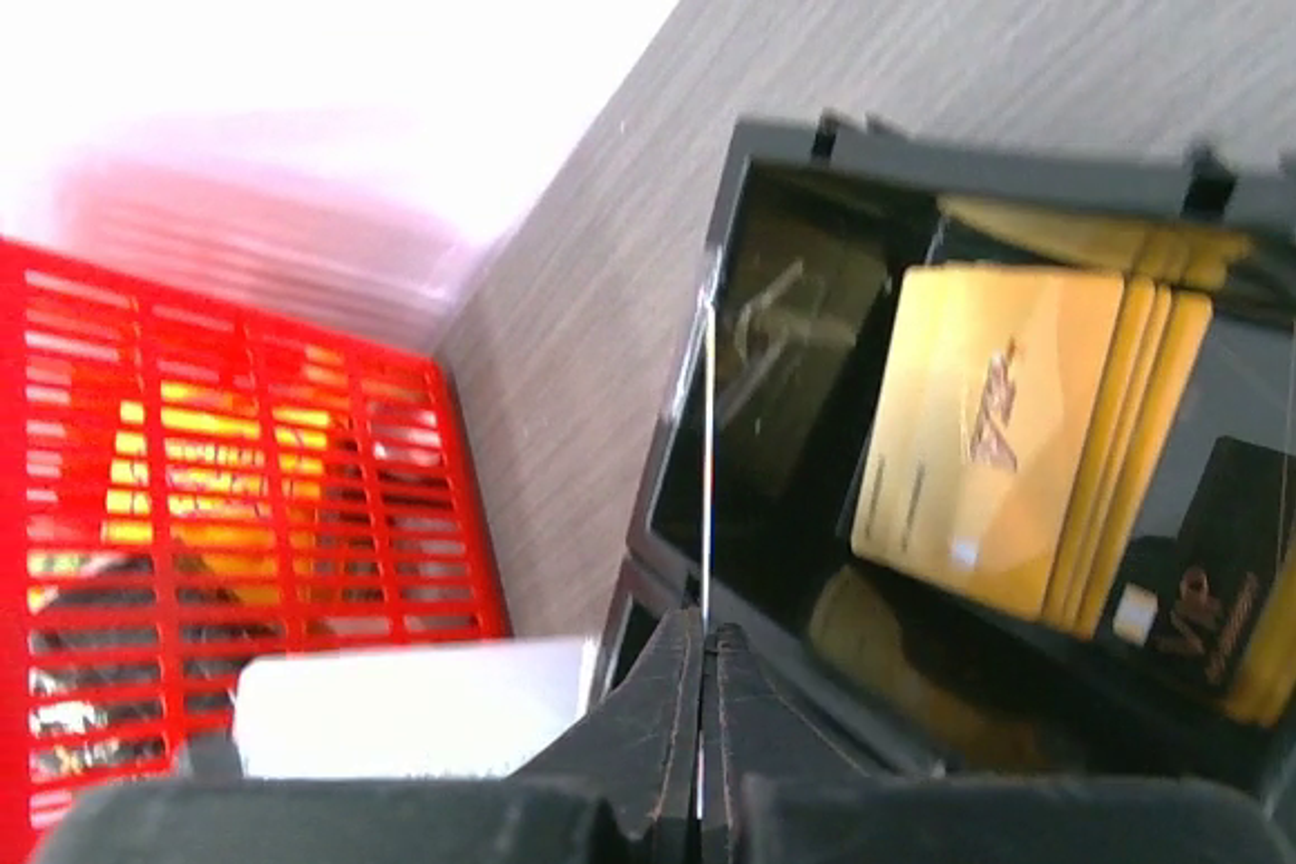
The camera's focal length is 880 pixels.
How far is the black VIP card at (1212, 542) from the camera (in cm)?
19.7
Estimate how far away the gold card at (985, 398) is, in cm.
23.2
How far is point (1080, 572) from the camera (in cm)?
21.5
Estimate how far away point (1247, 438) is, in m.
0.19
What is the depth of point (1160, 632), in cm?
20.4
